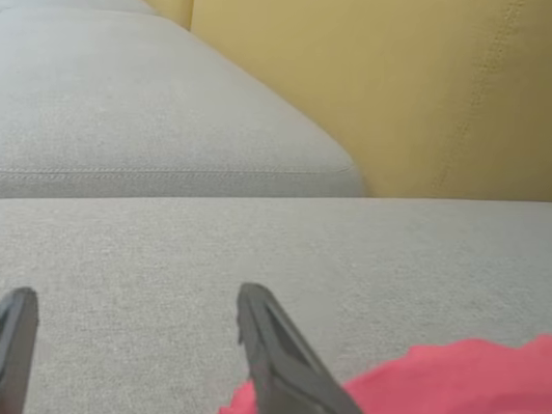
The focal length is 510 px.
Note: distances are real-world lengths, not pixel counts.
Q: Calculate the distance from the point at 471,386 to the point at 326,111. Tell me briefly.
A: roughly 28.8 inches
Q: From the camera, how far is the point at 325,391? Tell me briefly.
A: 3.2 inches or so.
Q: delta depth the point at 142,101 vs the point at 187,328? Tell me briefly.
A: About 16.7 inches.
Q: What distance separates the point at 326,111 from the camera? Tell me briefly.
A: 35.6 inches from the camera.
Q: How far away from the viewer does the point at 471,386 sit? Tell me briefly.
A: Estimated at 8.1 inches.
